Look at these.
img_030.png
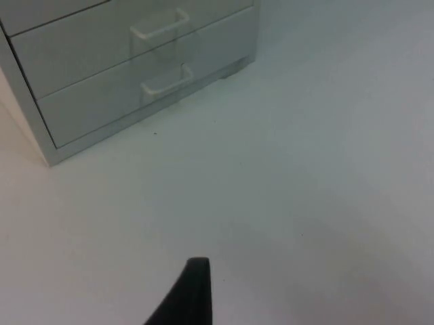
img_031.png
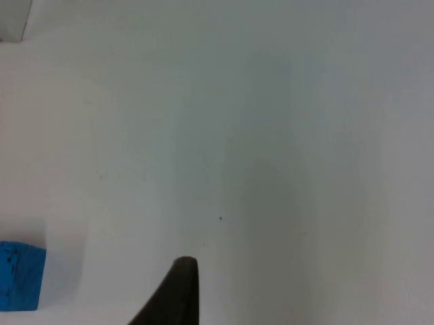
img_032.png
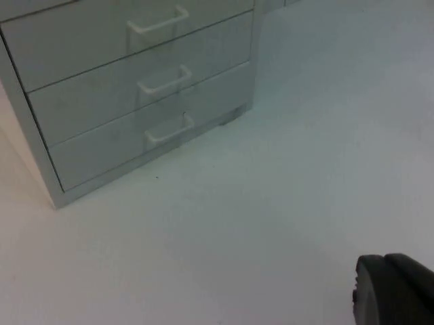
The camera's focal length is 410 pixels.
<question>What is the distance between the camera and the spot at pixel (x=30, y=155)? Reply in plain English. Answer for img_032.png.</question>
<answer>Roughly 49.1 centimetres.</answer>
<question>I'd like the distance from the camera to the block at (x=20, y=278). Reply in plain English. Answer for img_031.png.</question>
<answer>About 31.2 centimetres.</answer>
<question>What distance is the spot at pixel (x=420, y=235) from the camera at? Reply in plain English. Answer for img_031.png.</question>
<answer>Roughly 35.5 centimetres.</answer>
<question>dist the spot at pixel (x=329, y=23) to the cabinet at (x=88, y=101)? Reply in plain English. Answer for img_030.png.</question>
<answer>About 45.9 centimetres.</answer>
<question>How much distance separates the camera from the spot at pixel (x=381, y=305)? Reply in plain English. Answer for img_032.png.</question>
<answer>Looks like 9.2 centimetres.</answer>
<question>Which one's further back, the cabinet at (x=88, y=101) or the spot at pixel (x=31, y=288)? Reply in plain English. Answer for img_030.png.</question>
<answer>I think the cabinet at (x=88, y=101).</answer>
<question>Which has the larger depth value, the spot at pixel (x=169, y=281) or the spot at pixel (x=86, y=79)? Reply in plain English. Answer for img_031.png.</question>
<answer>The spot at pixel (x=86, y=79), I'd say.</answer>
